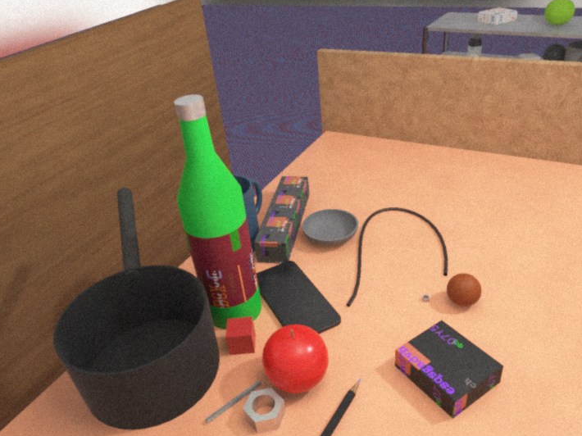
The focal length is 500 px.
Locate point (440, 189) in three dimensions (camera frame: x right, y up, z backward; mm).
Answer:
(266, 50, -889)

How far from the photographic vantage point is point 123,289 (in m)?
0.64

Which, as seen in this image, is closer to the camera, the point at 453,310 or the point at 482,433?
the point at 482,433

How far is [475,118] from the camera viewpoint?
3.163 feet

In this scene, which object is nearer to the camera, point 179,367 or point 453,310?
point 179,367

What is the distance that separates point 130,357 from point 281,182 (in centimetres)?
39.9

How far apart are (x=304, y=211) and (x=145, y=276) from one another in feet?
1.08

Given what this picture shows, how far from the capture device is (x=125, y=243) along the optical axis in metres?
0.66

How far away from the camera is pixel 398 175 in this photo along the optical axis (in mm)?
944

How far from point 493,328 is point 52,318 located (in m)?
0.79

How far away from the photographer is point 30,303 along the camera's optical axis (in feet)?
2.99

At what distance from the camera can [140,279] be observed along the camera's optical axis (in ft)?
2.09

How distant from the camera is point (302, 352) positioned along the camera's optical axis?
529mm

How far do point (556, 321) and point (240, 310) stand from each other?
1.284ft

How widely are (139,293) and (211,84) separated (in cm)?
72.5

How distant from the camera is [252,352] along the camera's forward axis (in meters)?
0.62

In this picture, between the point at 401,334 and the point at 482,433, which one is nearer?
the point at 482,433

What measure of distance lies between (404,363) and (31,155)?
0.70 m

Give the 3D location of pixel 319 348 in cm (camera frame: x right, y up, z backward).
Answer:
(3.1, -14.2, -54.0)

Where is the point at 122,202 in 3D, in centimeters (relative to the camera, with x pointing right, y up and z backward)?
(-24.4, 2.3, -72.2)

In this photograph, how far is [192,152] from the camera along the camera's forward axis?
53.6 cm
